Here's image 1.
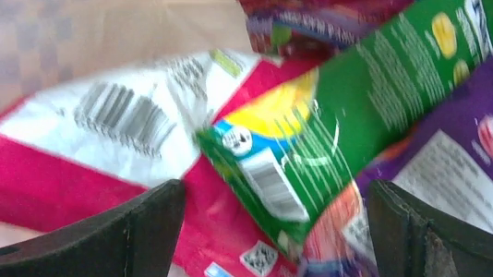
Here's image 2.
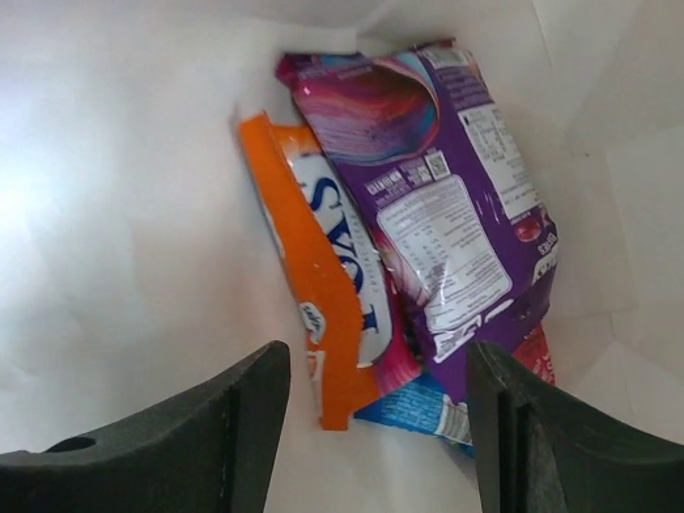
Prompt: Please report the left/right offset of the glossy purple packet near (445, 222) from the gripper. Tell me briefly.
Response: That's 0.029 meters to the right.

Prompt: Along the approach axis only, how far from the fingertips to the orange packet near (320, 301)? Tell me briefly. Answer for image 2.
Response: The orange packet near (320, 301): 0.062 meters.

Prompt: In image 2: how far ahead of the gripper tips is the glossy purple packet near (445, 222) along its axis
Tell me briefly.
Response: Approximately 0.101 meters.

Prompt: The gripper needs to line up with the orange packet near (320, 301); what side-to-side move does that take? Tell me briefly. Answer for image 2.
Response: Estimate: 0.029 meters to the left.

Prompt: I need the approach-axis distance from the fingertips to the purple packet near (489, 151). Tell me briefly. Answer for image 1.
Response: About 0.012 meters along the axis.

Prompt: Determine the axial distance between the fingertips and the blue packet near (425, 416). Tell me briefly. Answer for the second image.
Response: 0.032 meters from the fingertips.

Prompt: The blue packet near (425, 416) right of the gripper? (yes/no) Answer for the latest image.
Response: yes

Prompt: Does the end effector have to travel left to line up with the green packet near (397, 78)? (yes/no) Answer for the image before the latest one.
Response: no

